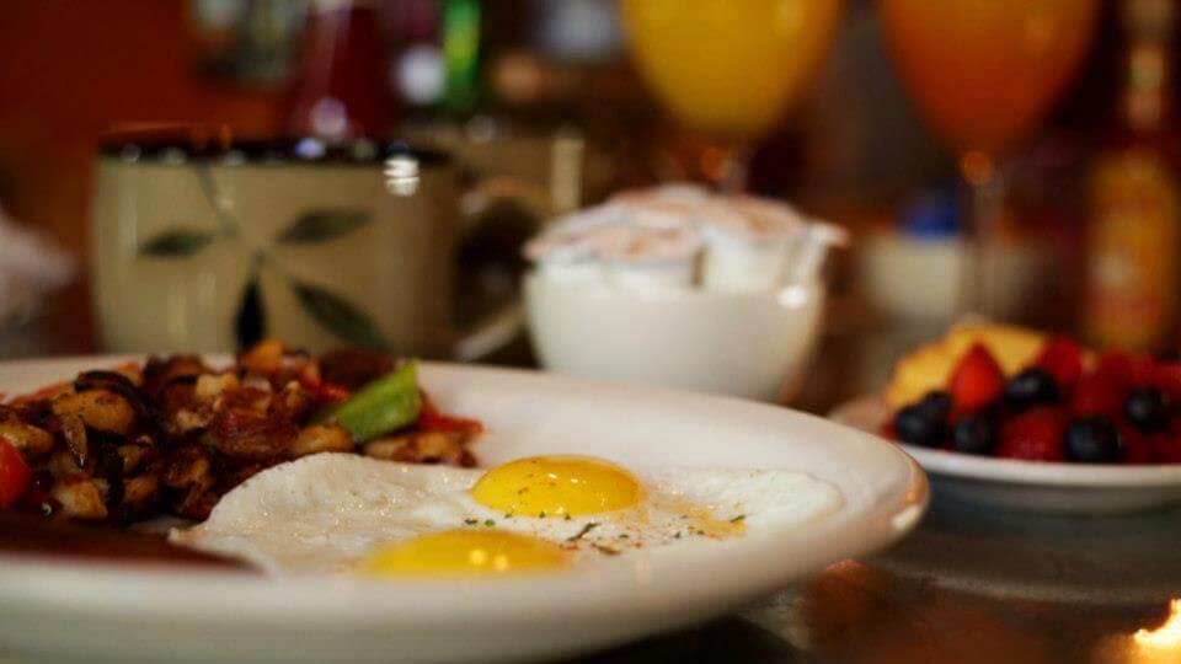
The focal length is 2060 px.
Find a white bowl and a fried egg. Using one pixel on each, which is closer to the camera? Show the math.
White bowl: pixel (678, 336), depth ≈ 61.3 cm
Fried egg: pixel (491, 513), depth ≈ 47.9 cm
Depths: 47.9 < 61.3
Answer: fried egg
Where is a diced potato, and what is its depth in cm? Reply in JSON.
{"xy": [97, 410], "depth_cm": 48.6}
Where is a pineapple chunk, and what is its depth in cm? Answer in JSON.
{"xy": [949, 354], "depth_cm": 62.4}
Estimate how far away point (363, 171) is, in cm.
63.5
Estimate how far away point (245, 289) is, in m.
0.623
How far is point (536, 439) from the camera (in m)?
0.528
